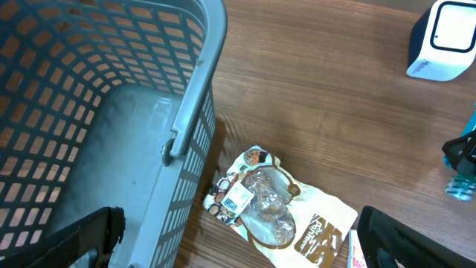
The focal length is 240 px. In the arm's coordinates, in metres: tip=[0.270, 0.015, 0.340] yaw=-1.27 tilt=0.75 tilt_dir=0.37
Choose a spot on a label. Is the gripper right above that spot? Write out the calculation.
Label: pixel (239, 196)
Spot straight below the gripper: (249, 210)
Error right in the picture: about -0.017 m
Error up in the picture: about 0.022 m
Picture right, in the arm's axes = (cos(yaw), sin(yaw)) = (cos(-1.27), sin(-1.27)) = (0.296, -0.955)
Picture up, in the arm's axes = (-sin(yaw), cos(yaw)) = (0.955, 0.296)
Move = error right * picture right + error up * picture up = -0.017 * (0.296, -0.955) + 0.022 * (0.955, 0.296) = (0.016, 0.023) m
New position = tip + move = (0.270, 0.015) + (0.016, 0.023) = (0.286, 0.038) m
Distance to move = sqrt(0.016^2 + 0.023^2) = 0.028 m
Lined up (within 0.02 m)? 0.028 >= 0.02, so no
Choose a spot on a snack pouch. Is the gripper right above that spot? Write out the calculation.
Snack pouch: pixel (293, 220)
Spot straight below the gripper: (249, 210)
Error right in the picture: about 0.074 m
Error up in the picture: about -0.016 m
Picture right, in the arm's axes = (cos(yaw), sin(yaw)) = (cos(-1.27), sin(-1.27)) = (0.296, -0.955)
Picture up, in the arm's axes = (-sin(yaw), cos(yaw)) = (0.955, 0.296)
Move = error right * picture right + error up * picture up = 0.074 * (0.296, -0.955) + (-0.016) * (0.955, 0.296) = (0.007, -0.075) m
New position = tip + move = (0.270, 0.015) + (0.007, -0.075) = (0.277, -0.060) m
Distance to move = sqrt(0.007^2 + (-0.075)^2) = 0.075 m
Lined up (within 0.02 m)? 0.075 >= 0.02, so no
